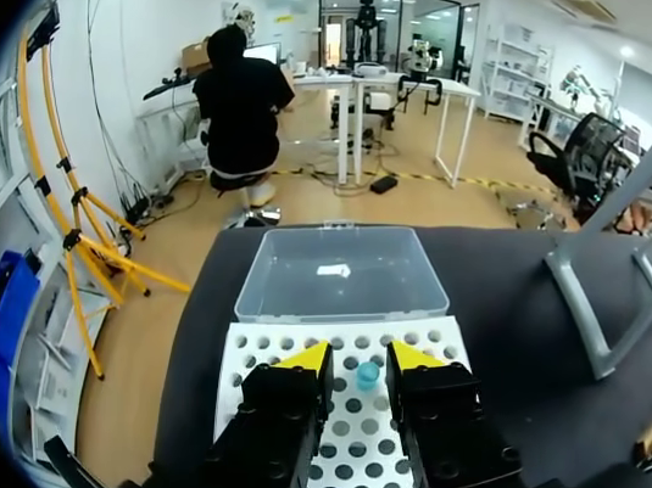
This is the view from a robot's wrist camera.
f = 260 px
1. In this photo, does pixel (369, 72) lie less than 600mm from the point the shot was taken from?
no
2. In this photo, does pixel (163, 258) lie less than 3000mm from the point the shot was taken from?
yes
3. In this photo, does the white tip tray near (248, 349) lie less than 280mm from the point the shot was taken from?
yes
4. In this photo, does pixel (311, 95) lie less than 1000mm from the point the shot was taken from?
no
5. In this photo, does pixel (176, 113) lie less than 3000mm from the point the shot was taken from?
yes
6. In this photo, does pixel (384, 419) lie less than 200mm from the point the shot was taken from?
yes
